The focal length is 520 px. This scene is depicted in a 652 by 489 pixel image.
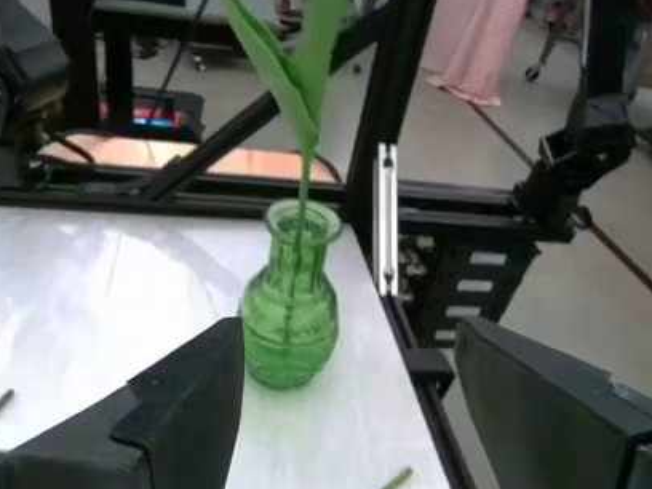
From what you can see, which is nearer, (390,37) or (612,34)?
(390,37)

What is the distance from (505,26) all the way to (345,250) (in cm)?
368.5

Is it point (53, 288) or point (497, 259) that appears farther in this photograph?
point (497, 259)

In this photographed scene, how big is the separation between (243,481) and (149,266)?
22.6 cm

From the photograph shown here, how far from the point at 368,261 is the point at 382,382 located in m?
0.16

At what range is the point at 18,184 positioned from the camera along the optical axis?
1.613ft

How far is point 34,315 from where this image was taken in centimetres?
39.2

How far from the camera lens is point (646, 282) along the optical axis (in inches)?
88.86

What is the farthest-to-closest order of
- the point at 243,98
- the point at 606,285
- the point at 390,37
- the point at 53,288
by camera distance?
the point at 243,98, the point at 606,285, the point at 390,37, the point at 53,288

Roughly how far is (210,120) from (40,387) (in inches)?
102.85

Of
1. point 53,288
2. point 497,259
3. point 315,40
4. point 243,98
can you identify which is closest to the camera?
point 315,40

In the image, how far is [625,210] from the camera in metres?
2.81

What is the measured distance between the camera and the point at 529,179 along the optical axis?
655 mm

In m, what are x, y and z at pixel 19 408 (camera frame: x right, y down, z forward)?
(-0.202, 0.108, 0.327)

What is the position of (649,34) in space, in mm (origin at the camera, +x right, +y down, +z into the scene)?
(2074, -1348, 3439)

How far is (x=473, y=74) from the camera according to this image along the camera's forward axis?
3.91 metres

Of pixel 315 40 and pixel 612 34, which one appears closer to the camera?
pixel 315 40

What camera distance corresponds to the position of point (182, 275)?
0.47 m

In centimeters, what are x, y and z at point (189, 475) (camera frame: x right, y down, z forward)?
(-2.0, 3.3, 7.2)

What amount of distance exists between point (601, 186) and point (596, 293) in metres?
1.12

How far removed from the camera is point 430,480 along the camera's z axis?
1.120 feet

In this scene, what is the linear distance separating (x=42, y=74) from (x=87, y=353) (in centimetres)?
25.7

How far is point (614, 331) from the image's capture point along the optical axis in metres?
1.96
